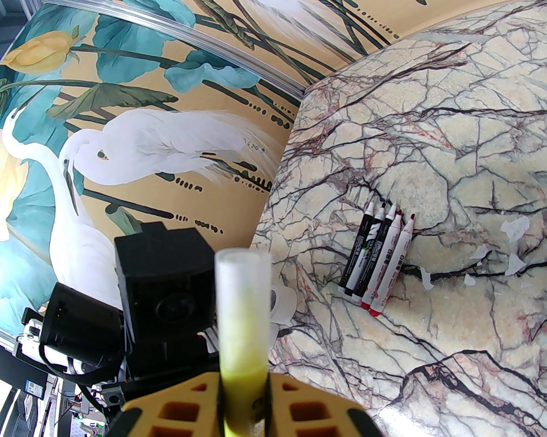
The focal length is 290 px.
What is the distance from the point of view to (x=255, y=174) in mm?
791

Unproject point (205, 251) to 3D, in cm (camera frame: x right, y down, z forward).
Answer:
(-1.8, 1.3, 12.4)

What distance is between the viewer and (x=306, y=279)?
46.6cm

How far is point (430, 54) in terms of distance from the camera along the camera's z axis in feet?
1.08

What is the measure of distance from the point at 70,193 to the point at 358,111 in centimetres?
68.5

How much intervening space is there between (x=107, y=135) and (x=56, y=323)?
0.61 meters

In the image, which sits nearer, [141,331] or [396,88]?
[141,331]

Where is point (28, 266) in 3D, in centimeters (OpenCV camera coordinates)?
(-58.2, 12.2, 58.6)

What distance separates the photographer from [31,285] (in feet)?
1.93

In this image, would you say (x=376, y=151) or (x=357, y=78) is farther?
(x=357, y=78)

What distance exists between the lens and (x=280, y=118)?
80.8 centimetres

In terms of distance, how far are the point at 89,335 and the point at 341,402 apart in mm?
178

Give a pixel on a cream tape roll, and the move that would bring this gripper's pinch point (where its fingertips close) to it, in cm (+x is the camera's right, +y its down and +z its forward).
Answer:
(283,303), offset (5.6, 8.5, 36.4)

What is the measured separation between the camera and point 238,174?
774 millimetres

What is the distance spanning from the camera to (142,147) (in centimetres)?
68.1

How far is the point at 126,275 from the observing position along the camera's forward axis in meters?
0.10

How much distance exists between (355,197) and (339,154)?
116 mm

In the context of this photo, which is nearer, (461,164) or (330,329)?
(461,164)

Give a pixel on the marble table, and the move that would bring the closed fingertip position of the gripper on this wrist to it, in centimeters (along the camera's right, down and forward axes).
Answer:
[448,127], offset (25.9, -17.0, 19.4)
